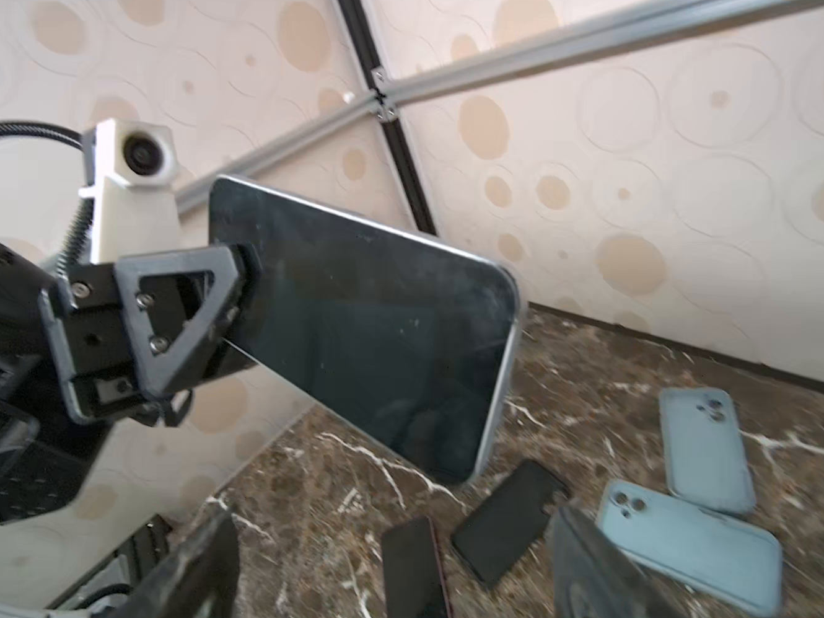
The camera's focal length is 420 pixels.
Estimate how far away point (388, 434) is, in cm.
13.9
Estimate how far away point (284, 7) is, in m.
0.703
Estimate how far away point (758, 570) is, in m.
0.382
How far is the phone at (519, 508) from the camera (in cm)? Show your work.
Physical size ≈ 14.7 cm
Opposite edges: (467, 565), (552, 473)
Apparent size = √((552 - 467)² + (565 - 473)²) = 125 px
Depth = focal length × physical size / apparent size = 420 × 14.7 / 125 = 49.4 cm
